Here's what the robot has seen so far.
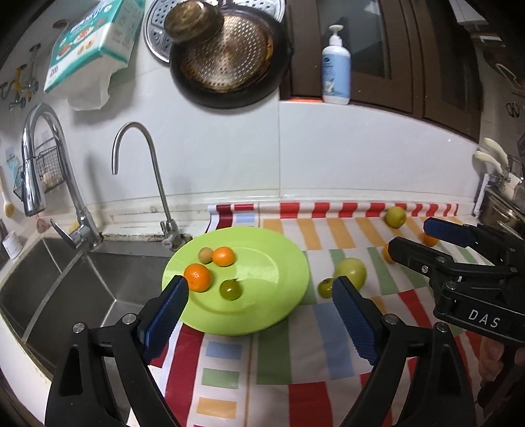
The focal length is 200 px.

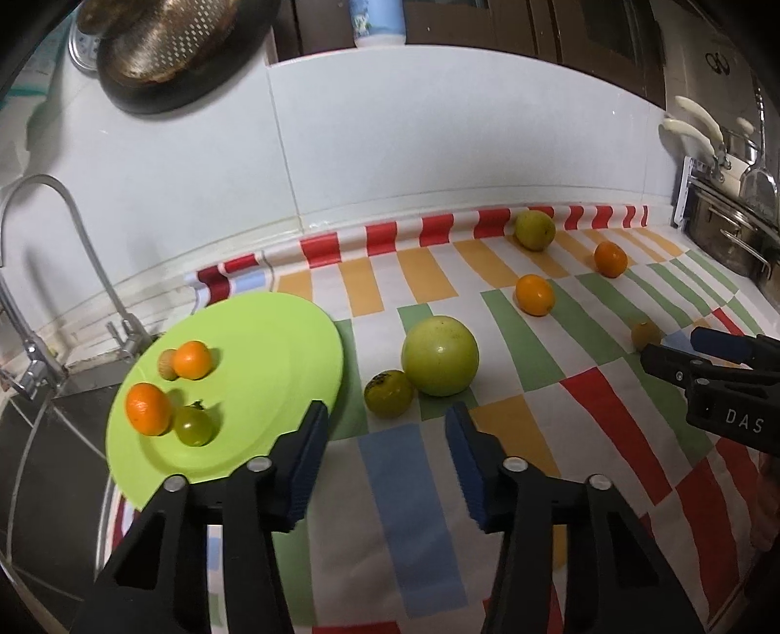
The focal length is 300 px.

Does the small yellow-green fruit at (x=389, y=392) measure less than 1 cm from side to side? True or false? false
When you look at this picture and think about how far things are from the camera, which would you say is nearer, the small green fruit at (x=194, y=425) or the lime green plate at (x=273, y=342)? small green fruit
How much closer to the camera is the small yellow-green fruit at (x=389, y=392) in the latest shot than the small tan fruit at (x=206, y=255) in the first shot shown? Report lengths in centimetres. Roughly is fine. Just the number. 15
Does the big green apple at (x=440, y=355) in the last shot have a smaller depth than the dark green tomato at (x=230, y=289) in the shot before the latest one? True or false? true
